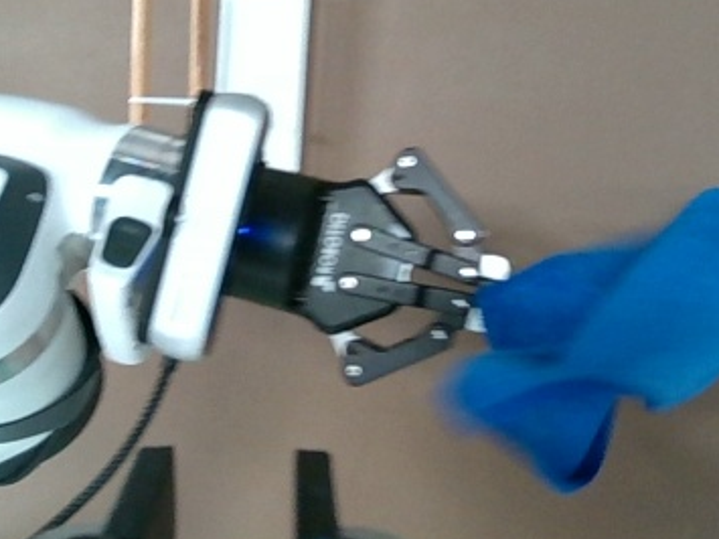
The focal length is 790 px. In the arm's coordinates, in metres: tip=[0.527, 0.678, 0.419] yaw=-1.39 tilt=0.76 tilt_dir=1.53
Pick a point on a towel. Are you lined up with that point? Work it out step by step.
Towel: pixel (647, 331)
Spot straight below the gripper: (677, 340)
Offset right in the picture ≈ -0.011 m
Offset up in the picture ≈ 0.004 m
Picture right, in the arm's axes = (cos(yaw), sin(yaw)) = (cos(-1.39), sin(-1.39)) = (0.180, -0.984)
Picture up, in the arm's axes = (-sin(yaw), cos(yaw)) = (0.984, 0.180)
Move = offset right · picture right + offset up · picture up = -0.011 · (0.180, -0.984) + 0.004 · (0.984, 0.180) = (0.002, 0.012) m
New position = tip + move = (0.527, 0.678) + (0.002, 0.012) = (0.529, 0.690) m
Distance to move = √(0.002² + 0.012²) = 0.012 m
Lined up (within 0.02 m)? 0.012 < 0.02, so yes
